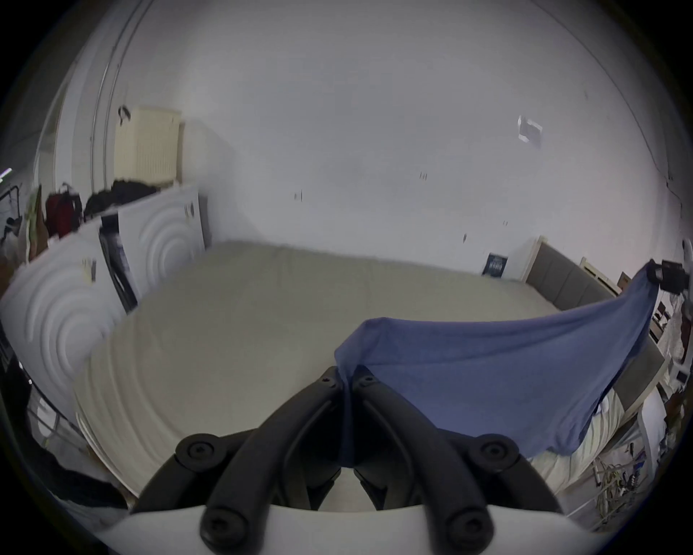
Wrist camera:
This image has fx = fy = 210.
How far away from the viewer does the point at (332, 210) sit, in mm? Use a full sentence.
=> From the viewpoint of this photo, the point at (332, 210) is 1070 millimeters away.
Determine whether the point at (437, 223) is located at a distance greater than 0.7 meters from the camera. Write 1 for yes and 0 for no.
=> 1
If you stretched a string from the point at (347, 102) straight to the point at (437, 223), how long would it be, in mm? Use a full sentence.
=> distance from the point at (347, 102) to the point at (437, 223) is roughly 825 millimeters
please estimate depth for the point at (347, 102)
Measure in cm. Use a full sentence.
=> The range from the camera to the point at (347, 102) is 81.0 centimeters.
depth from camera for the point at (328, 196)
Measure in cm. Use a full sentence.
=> Along the camera's viewing axis, the point at (328, 196) is 103.9 centimeters out.
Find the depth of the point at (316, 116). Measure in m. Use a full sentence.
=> Along the camera's viewing axis, the point at (316, 116) is 0.852 meters out.
